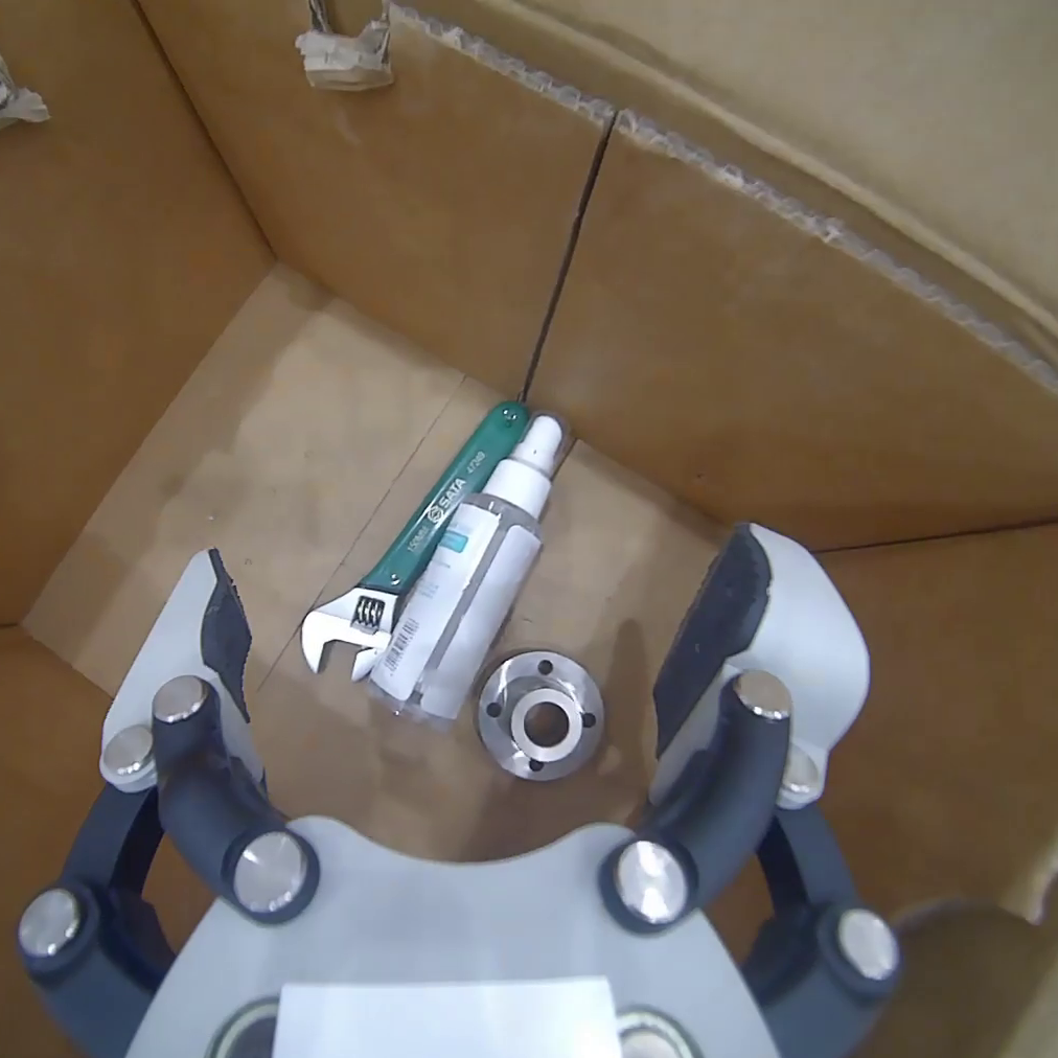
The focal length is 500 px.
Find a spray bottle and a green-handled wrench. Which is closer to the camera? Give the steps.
Spray bottle: pixel (455, 611), depth ≈ 19.5 cm
Green-handled wrench: pixel (362, 615), depth ≈ 22.7 cm
Comparison: 19.5 < 22.7
Answer: spray bottle
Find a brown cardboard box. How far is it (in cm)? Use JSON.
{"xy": [771, 323], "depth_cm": 11.5}
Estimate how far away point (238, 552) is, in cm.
23.9
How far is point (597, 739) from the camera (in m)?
0.220
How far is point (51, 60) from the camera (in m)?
0.131
